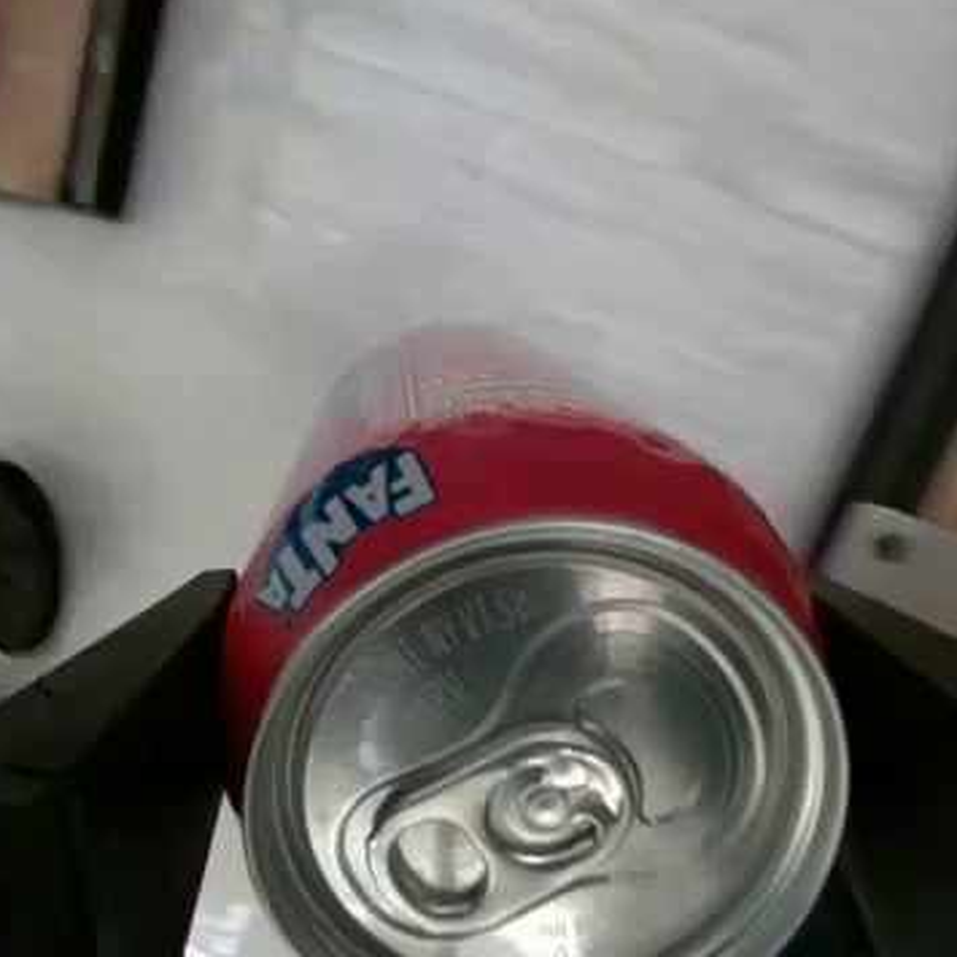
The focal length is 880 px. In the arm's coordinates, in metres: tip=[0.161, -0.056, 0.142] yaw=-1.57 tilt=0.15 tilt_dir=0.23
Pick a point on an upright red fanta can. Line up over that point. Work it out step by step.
Upright red fanta can: at (529, 713)
Where the gripper would land: (525, 621)
Error right in the picture ≈ -0.002 m
Error up in the picture ≈ 0.005 m, after correcting for the viewing angle (in raw pixels, the point is below the landing spot)
Picture right, in the arm's axes = (cos(yaw), sin(yaw)) = (cos(-1.57), sin(-1.57)) = (0.001, -1.000)
Picture up, in the arm's axes = (-sin(yaw), cos(yaw)) = (1.000, 0.001)
Move = error right × picture right + error up × picture up = -0.002 × (0.001, -1.000) + 0.005 × (1.000, 0.001) = (0.005, 0.002) m
Goal = tip + move = (0.161, -0.056) + (0.005, 0.002) = (0.166, -0.054) m
Distance to move = √(0.005² + 0.002²) = 0.005 m
Already lined up (within 0.02 m)? 0.005 < 0.02, so yes
